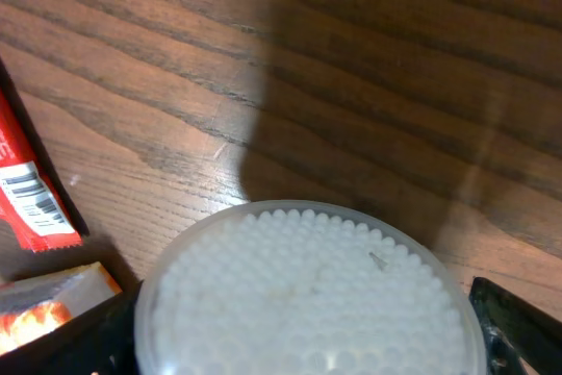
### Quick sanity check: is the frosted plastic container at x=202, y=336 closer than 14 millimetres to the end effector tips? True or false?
False

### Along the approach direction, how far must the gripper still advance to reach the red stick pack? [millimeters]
44 millimetres

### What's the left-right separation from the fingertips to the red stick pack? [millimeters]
Left 112 millimetres

